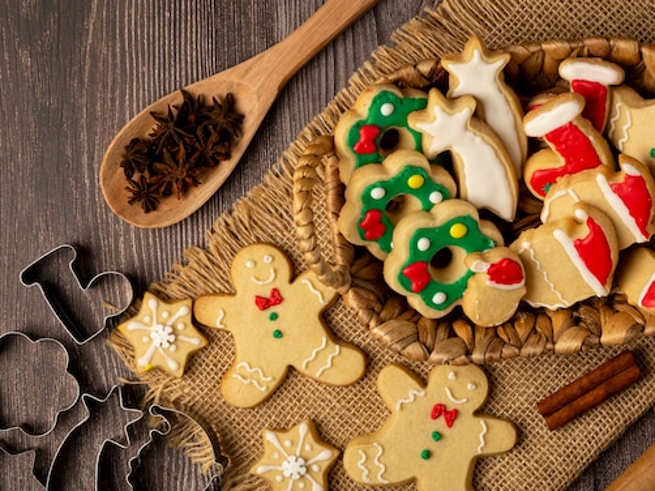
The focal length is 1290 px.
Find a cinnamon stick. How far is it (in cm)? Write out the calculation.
Location: (590, 391)
Edge pixels: (544, 417), (636, 363)
Span in pixels = sqrt((636 - 544)^2 + (417 - 363)^2) = 107 px
True span ≈ 6.3 cm
Depth = focal length * true span / span in pixels = 1290 * 6.3 / 107 = 76.0 cm
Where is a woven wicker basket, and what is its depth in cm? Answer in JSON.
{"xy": [525, 320], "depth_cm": 73.8}
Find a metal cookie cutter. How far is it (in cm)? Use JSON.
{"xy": [85, 461], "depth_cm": 81.8}
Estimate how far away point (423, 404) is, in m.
0.782
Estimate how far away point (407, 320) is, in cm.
73.7
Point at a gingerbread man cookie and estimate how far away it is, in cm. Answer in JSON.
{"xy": [432, 439], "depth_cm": 78.3}
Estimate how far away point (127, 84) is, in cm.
80.8
